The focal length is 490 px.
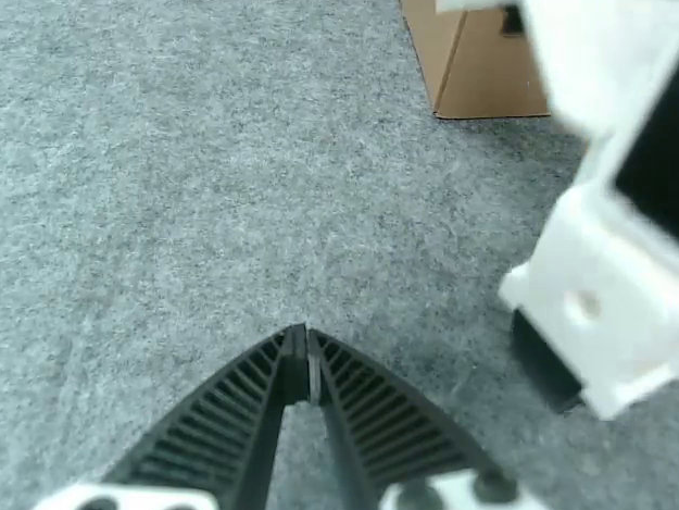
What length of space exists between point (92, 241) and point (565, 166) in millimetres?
218

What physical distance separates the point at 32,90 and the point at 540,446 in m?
0.276

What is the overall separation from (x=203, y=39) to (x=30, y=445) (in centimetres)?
21.1

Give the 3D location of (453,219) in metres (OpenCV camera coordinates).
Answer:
(0.051, -0.016, 0.220)

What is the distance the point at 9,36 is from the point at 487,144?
0.850ft

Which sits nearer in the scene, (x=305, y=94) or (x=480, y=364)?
(x=480, y=364)

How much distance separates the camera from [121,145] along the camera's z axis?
0.228 metres

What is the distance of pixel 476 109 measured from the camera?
0.808ft

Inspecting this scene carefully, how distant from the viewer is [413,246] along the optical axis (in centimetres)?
21.1

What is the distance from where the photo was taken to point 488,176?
0.767 ft

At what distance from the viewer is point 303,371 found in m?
0.112

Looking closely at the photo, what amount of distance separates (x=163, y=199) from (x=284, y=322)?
0.258 feet

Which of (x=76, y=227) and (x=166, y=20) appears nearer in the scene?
(x=76, y=227)

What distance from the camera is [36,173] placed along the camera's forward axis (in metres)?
0.217

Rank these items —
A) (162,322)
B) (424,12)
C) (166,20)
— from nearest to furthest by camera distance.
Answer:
(162,322) → (424,12) → (166,20)

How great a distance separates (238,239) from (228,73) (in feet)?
0.335

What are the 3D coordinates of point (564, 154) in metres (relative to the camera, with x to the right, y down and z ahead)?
(0.111, -0.049, 0.244)

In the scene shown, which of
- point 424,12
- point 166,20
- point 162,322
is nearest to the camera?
point 162,322

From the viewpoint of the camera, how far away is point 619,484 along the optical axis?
0.556 ft

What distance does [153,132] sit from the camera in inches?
9.16

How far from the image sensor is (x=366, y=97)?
0.255 metres

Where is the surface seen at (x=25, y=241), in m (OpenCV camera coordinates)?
(-0.128, -0.005, 0.200)

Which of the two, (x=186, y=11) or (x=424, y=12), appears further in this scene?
(x=186, y=11)
